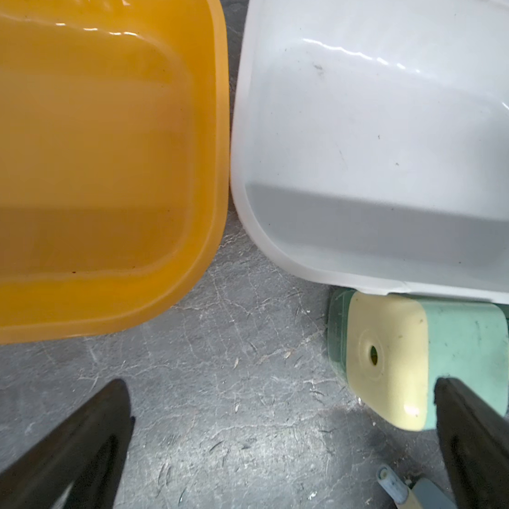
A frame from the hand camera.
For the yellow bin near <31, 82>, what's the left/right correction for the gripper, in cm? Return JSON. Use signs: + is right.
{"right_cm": -13.5}

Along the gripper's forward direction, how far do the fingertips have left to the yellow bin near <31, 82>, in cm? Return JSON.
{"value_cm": 12.0}

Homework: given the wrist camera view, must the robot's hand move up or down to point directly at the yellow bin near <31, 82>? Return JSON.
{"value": "up"}

